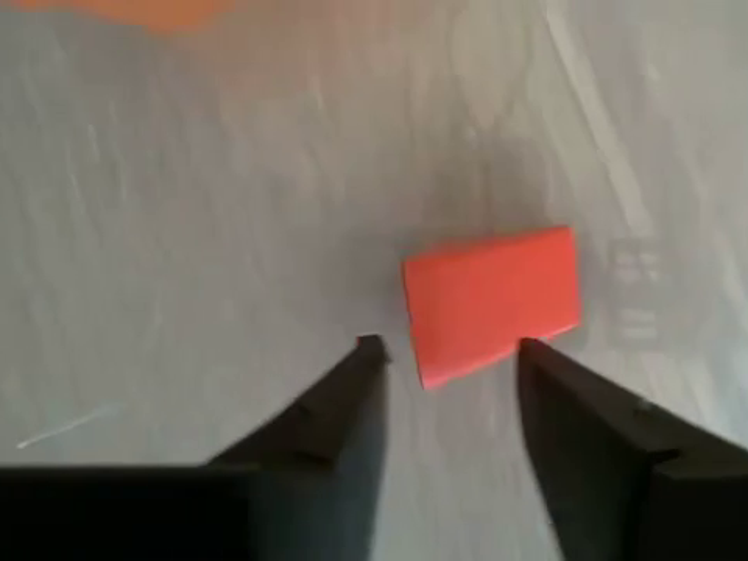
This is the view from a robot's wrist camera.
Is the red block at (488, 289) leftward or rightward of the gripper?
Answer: right
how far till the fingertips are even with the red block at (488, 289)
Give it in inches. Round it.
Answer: approx. 1 inch
